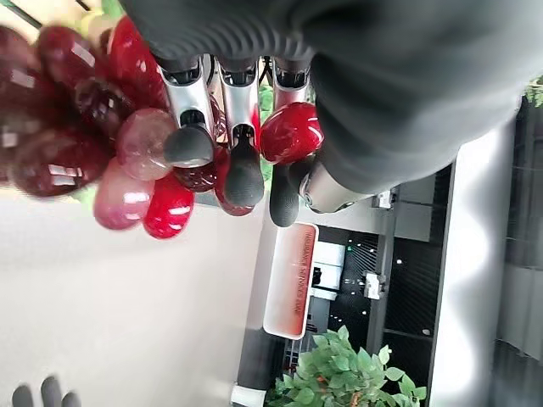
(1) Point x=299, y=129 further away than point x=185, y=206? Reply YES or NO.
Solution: NO
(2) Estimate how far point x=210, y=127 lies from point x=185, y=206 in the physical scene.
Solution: 2.0 inches
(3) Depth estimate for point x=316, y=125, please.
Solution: 4.6 inches
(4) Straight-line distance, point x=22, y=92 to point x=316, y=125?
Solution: 4.8 inches
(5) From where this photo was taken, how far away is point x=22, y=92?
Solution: 4.3 inches
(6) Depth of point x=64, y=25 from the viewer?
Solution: 4.5 inches
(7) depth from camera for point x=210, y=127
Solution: 4.2 inches
